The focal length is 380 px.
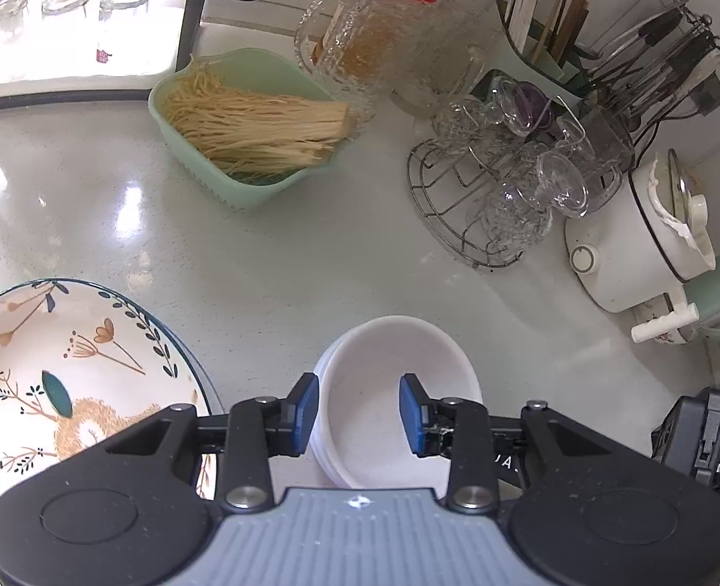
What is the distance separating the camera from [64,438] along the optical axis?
0.158m

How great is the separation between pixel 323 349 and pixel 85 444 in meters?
0.180

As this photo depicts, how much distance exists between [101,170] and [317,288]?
0.209m

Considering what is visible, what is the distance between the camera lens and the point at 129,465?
61 mm

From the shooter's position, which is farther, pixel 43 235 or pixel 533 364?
pixel 533 364

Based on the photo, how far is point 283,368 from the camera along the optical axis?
26.5cm

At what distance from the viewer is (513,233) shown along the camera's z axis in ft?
1.051

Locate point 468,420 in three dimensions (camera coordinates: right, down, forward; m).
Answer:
(0.028, 0.033, 0.093)

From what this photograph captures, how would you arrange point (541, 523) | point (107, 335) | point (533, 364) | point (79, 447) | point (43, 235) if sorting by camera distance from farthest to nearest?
1. point (533, 364)
2. point (43, 235)
3. point (107, 335)
4. point (79, 447)
5. point (541, 523)

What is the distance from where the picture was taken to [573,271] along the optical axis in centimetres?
47.3

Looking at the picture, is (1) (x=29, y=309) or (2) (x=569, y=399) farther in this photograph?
(2) (x=569, y=399)

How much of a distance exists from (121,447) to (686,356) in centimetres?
93.8

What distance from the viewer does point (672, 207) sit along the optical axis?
0.333m

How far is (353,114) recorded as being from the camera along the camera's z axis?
256 millimetres

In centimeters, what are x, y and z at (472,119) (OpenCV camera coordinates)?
(10.7, -16.4, 33.0)

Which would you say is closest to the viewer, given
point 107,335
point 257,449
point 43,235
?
point 257,449

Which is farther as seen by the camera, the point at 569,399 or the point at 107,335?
the point at 569,399

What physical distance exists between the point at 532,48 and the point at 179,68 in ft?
1.359

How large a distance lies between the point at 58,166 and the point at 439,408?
333mm

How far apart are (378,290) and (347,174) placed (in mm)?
120

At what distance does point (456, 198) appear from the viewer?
410 millimetres

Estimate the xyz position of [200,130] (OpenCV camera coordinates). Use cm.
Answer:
(-11.8, -12.0, 25.0)

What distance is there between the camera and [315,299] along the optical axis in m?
0.296
